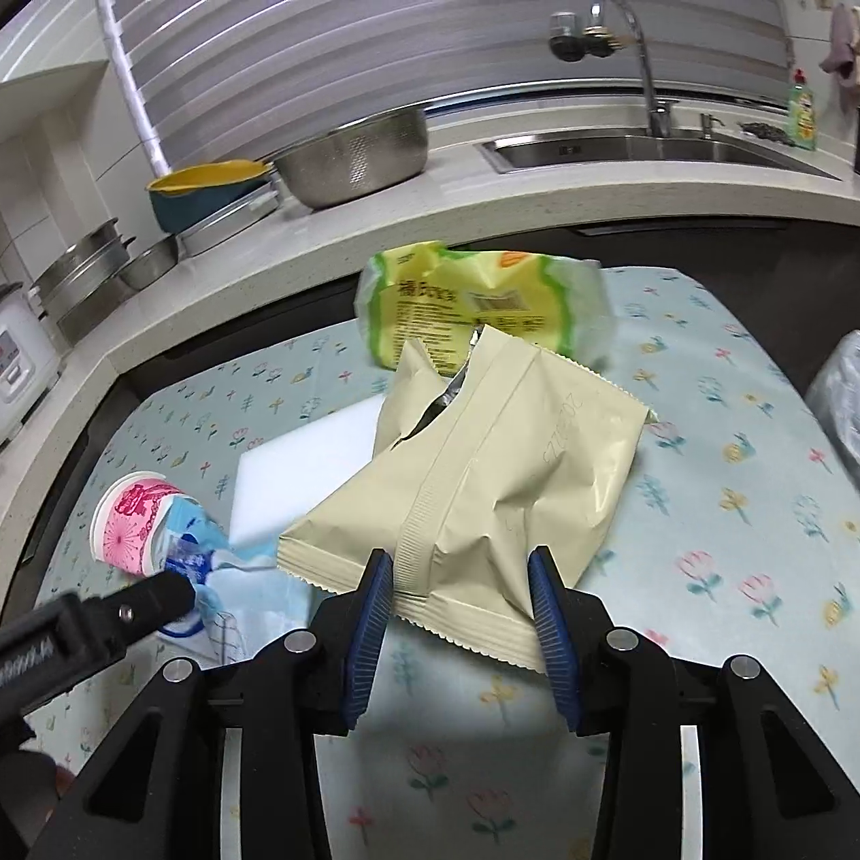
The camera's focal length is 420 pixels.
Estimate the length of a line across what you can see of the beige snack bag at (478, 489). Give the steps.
True size ≈ 8.6 cm
Endpoints: (374, 441), (600, 546)
Size in the image = √((600 - 374)² + (546 - 441)²) = 249 px
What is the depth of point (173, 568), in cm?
15.2
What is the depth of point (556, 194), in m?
0.34
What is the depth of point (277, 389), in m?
0.34
